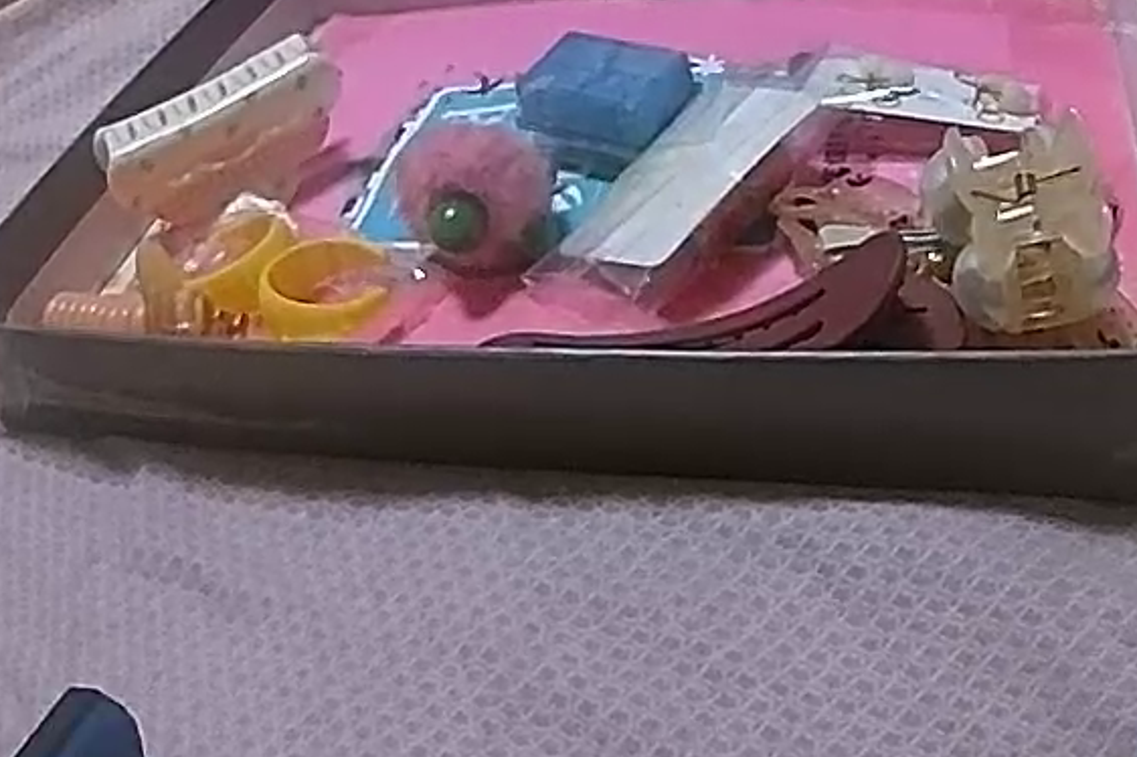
Q1. To reach the pink fuzzy ball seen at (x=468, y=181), does the shallow dark box seen at (x=1119, y=428) need to go left or right, judging by the image?
Options: left | right
A1. left

Q2. If the robot picked up the pink fuzzy ball and carried it over to the shallow dark box seen at (x=1119, y=428), would it move up or down in the image?
Options: down | up
A2. down

Q3. Is the gripper opening of 3 inches too narrow to fit around the pink fuzzy ball?
Options: Yes | No
A3. No

